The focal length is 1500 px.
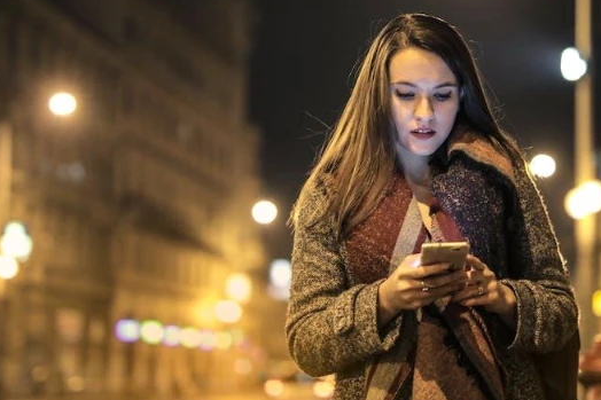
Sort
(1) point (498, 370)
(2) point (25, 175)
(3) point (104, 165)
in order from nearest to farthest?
1. (1) point (498, 370)
2. (2) point (25, 175)
3. (3) point (104, 165)

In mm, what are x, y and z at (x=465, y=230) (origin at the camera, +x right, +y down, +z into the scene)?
(355, 67, 3231)

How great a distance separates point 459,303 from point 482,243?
22 cm

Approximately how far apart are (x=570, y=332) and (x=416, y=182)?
0.48 m

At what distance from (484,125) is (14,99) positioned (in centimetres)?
5311

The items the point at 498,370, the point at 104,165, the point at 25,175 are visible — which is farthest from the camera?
the point at 104,165

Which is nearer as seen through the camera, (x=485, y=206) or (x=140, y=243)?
(x=485, y=206)

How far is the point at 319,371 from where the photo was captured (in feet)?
10.8

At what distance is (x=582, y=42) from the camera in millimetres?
27502

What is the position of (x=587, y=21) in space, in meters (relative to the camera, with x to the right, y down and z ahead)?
(5.36, -3.34, 27.87)

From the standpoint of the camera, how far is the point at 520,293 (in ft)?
10.3

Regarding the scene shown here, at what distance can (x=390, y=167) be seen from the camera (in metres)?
3.33

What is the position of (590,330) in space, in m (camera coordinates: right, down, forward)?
(4.88, 2.20, 25.16)

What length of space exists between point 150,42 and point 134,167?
659 cm

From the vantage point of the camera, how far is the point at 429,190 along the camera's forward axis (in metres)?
3.33

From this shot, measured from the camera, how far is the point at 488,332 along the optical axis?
3.13 meters

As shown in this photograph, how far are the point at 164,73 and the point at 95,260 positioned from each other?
47.2 feet

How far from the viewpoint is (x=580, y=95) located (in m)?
27.3

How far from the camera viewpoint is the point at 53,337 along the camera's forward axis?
60287mm

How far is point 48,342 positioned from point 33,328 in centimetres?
167

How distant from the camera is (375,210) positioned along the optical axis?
326cm

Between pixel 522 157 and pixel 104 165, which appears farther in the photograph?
pixel 104 165

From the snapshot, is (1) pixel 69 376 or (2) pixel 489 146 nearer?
(2) pixel 489 146
